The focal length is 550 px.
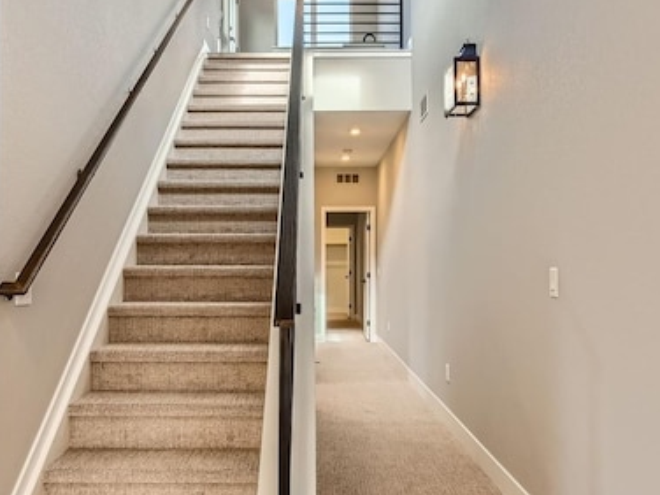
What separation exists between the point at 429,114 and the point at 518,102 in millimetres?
1988

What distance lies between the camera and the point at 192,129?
4509 millimetres

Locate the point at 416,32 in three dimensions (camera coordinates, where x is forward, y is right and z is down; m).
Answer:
(5.20, 0.78, -1.93)

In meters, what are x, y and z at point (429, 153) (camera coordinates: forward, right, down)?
(4.58, 0.79, -0.75)

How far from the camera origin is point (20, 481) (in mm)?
1888

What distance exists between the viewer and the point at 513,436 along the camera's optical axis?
2.64 metres

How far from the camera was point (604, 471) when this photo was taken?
1.84 m

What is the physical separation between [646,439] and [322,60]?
4590 mm

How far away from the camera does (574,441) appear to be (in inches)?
80.5

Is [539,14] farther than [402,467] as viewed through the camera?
No

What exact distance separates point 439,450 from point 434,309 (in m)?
1.21

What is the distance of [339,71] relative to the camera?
5432 millimetres

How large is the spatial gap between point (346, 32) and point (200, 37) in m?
4.47

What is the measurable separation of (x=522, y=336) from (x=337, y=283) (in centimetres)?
1236

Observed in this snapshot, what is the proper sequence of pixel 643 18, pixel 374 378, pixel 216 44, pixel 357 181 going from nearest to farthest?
1. pixel 643 18
2. pixel 374 378
3. pixel 216 44
4. pixel 357 181

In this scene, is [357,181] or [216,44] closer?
[216,44]

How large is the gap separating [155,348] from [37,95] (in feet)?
3.90

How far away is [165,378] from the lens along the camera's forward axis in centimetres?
252

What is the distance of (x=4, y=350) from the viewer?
5.98ft

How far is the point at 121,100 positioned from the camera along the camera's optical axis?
10.3ft

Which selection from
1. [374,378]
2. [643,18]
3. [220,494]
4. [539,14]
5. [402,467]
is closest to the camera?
[643,18]

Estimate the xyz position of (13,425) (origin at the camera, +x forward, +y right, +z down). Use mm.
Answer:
(1869, -1116, 628)
